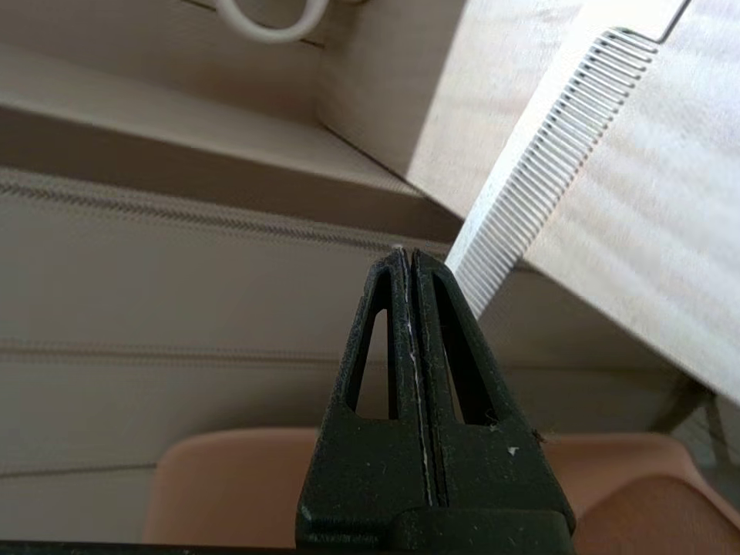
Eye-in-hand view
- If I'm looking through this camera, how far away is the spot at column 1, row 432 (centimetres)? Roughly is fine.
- I'd estimate 37 cm.
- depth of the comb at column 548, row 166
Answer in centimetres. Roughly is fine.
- 13 cm, roughly.
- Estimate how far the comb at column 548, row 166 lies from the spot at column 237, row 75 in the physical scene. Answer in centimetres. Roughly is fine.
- Somewhere around 21 cm.
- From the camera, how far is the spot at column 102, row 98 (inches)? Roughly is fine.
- Its depth is about 7 in.
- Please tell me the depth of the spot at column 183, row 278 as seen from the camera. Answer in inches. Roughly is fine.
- Roughly 15 in.
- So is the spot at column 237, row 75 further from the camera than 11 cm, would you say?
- yes
